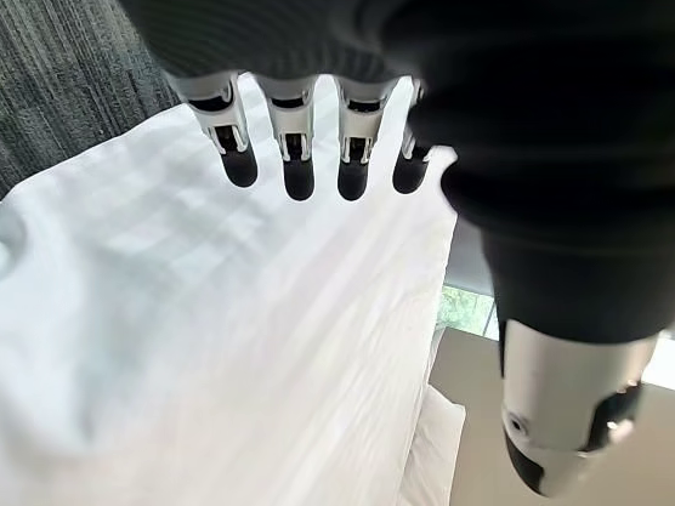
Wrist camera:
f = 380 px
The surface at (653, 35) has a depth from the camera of 4.3cm.
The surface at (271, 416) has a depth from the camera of 26.1cm.
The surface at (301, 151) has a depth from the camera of 16.6cm.
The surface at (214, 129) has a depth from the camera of 14.1cm.
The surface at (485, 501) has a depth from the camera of 126.7cm.
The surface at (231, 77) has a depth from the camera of 11.2cm.
